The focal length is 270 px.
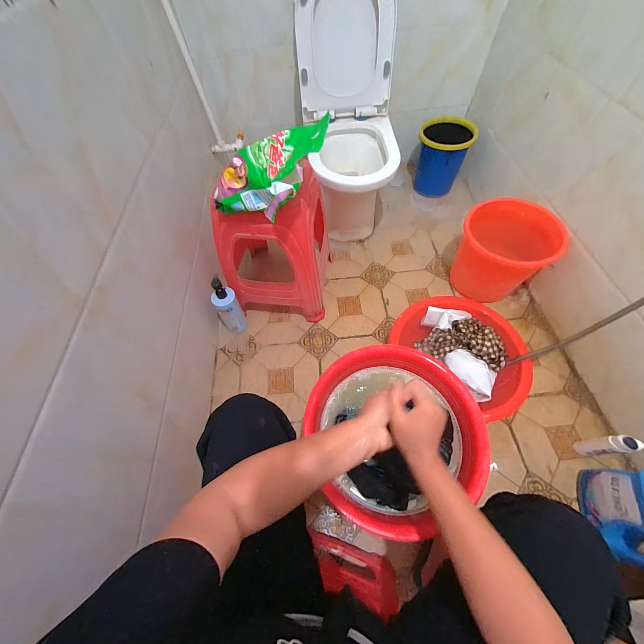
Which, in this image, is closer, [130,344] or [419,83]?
[130,344]

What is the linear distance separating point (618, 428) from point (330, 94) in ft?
4.854

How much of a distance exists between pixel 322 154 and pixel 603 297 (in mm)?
1120

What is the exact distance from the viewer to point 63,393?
1.394 ft

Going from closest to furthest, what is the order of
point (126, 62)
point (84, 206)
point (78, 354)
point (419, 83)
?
point (78, 354) < point (84, 206) < point (126, 62) < point (419, 83)

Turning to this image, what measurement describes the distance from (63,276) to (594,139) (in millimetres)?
1366

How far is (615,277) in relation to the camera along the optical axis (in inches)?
30.90

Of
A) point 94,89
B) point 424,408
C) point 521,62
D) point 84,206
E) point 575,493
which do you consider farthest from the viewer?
point 521,62

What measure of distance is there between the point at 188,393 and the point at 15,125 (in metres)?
0.645

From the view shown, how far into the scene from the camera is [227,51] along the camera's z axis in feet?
3.516

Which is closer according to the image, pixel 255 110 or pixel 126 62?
pixel 126 62

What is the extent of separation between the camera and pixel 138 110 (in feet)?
2.297

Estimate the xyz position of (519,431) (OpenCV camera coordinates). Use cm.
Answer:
(63.8, 35.5, 87.9)

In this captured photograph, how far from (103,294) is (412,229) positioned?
48.82 inches

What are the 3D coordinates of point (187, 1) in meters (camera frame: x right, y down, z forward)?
(-0.456, -1.087, 0.918)

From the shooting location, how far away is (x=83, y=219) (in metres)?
0.507

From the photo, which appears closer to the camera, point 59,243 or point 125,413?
point 59,243

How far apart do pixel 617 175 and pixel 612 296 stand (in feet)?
1.108

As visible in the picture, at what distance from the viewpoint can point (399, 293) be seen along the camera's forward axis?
1162 millimetres

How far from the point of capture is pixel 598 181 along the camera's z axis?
801 millimetres

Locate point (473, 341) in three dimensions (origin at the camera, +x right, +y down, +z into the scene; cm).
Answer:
(47.7, 6.0, 85.2)

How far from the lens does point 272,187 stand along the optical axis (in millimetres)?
622

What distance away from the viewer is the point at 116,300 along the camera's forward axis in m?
0.579
